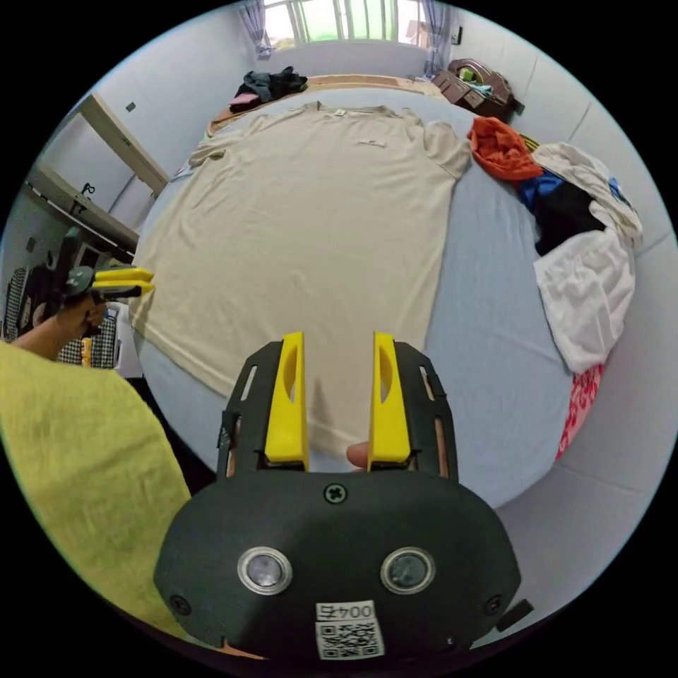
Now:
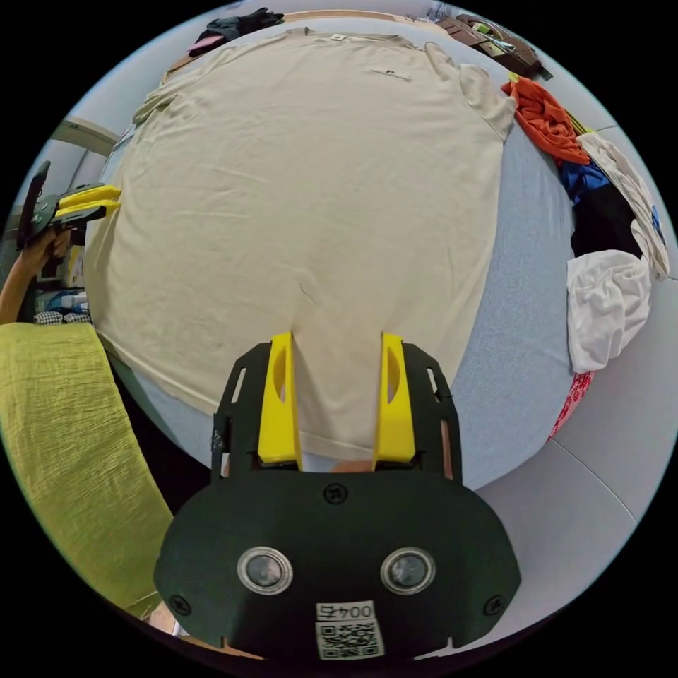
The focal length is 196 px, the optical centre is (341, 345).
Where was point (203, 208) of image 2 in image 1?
[238, 234]
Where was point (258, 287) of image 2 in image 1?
[265, 282]
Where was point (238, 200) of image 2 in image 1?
[261, 231]
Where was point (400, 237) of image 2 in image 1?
[365, 251]
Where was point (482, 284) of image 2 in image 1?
[435, 280]
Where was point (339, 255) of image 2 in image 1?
[321, 263]
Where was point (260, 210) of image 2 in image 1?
[274, 237]
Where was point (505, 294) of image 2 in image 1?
[462, 289]
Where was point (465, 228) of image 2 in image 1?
[417, 243]
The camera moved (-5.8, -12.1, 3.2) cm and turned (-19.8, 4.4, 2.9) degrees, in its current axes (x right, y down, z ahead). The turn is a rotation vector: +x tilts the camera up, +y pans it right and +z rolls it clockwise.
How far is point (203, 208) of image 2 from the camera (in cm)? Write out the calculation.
In image 1: (238, 234)
Lens distortion: too large to triangulate
Estimated depth ≈ 17.5 cm
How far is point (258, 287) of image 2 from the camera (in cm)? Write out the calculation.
In image 1: (265, 282)
Lens distortion: too large to triangulate
Estimated depth ≈ 20.0 cm
